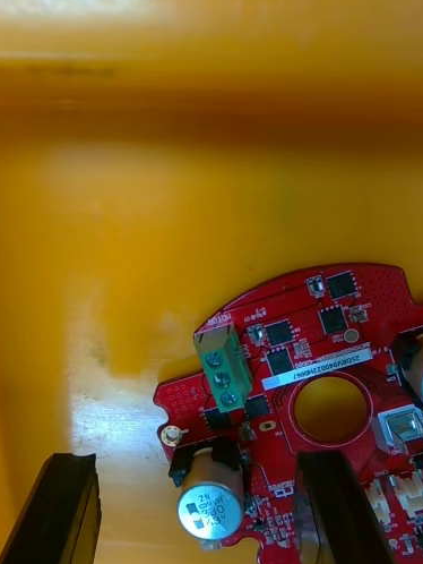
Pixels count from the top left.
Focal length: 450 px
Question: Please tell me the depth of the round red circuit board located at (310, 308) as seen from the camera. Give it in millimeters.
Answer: 110mm

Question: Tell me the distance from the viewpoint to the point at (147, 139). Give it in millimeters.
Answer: 101mm

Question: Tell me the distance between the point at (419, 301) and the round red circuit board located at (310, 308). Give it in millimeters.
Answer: 28mm

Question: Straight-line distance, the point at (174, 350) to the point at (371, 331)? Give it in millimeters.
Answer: 50mm

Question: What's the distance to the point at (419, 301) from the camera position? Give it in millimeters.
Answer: 112mm

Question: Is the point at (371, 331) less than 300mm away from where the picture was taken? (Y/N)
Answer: Y

